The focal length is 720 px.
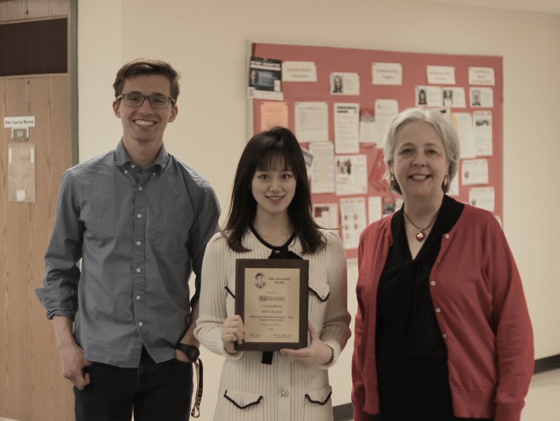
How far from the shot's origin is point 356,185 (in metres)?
4.55

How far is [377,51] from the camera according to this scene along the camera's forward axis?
4.56 meters

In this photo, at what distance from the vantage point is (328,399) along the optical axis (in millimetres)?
2113

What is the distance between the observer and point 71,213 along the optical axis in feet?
7.73

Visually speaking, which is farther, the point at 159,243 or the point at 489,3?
the point at 489,3

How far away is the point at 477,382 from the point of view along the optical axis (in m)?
2.07

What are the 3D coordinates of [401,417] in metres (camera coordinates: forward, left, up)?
(2.14, -0.36, -0.62)

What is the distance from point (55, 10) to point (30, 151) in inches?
31.4

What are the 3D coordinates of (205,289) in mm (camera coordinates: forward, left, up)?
(2111, 220, -234)

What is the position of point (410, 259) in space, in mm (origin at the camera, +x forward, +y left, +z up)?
(2178, -399, -148)

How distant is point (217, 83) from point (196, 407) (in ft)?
6.65

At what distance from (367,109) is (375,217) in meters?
0.69

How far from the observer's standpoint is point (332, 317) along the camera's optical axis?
2166mm

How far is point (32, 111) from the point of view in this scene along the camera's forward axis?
405cm

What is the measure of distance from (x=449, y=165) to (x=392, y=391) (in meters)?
0.73

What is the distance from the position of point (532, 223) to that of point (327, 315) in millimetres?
3757

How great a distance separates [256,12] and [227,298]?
241 cm

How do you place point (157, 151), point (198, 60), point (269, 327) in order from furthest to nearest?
point (198, 60) > point (157, 151) > point (269, 327)

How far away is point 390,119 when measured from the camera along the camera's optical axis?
4.66m

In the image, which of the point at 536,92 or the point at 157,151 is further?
the point at 536,92

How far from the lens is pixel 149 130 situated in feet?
7.61

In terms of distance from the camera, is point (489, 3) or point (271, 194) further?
point (489, 3)

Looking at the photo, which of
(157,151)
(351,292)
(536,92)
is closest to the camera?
(157,151)
